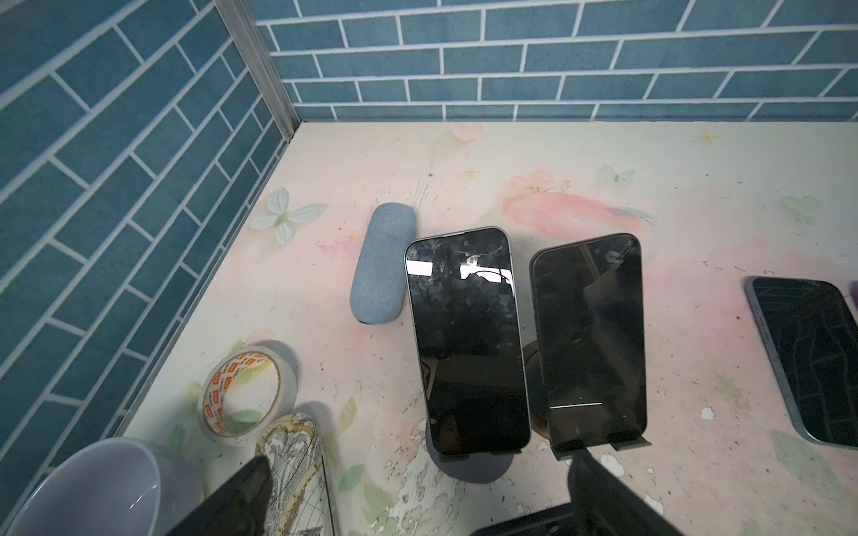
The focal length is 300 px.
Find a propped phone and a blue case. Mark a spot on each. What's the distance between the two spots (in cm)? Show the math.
Propped phone: pixel (468, 338), depth ≈ 20.5 cm
Blue case: pixel (383, 265), depth ≈ 34.9 cm
Difference across the image ≈ 9.5 cm
Depth difference = 34.9 − 20.5 = 14.4 cm
Straight-line distance = √(difference across the image² + depth difference²) = √(9.5² + 14.4²) = 17.3 cm
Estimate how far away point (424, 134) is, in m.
0.507
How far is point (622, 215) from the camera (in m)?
0.379
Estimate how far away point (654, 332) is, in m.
0.305
